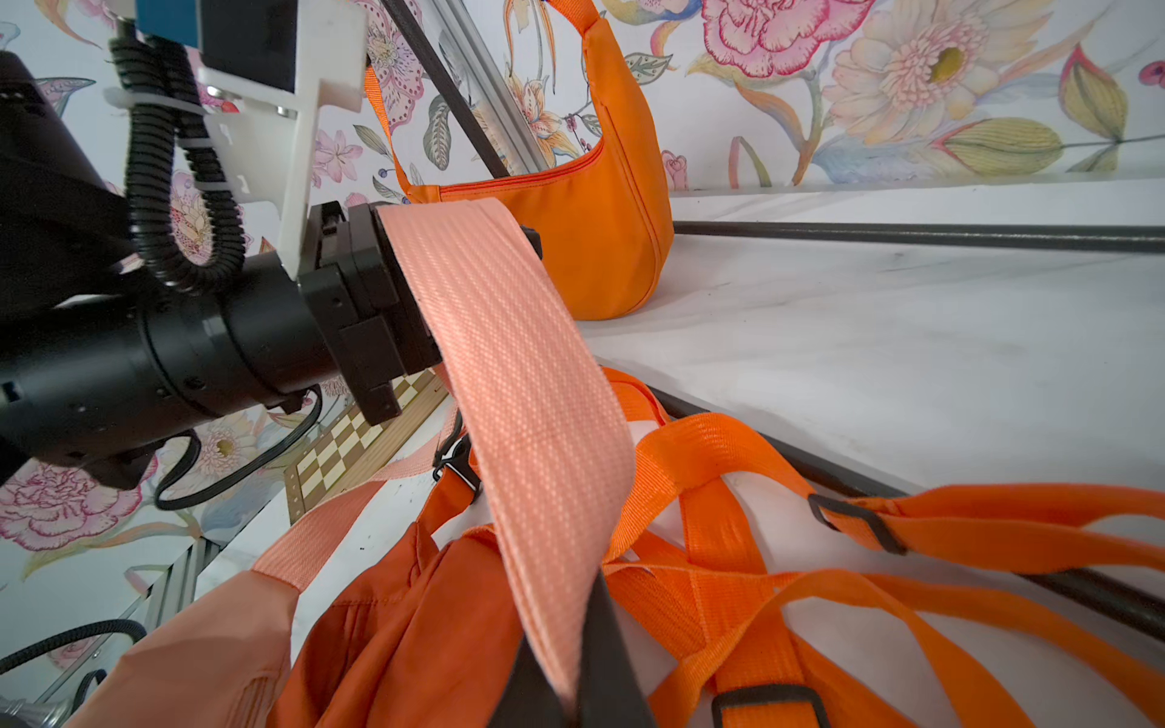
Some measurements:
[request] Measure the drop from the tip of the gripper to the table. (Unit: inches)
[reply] The tips are 6.1 inches up.
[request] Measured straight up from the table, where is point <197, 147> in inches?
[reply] It's 10.4 inches up.
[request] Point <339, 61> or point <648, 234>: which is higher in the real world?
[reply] Point <339, 61> is higher.
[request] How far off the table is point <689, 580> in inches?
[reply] Its height is 0.9 inches.
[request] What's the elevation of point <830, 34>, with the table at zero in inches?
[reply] Its height is 4.0 inches.
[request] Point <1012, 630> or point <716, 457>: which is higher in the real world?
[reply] It's point <716, 457>.
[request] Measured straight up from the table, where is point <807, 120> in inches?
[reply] Its height is 1.6 inches.
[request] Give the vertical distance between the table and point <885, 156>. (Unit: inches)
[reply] It's 0.0 inches up.
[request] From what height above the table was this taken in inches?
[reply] It's 9.6 inches up.
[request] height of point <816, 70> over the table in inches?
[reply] Its height is 3.1 inches.
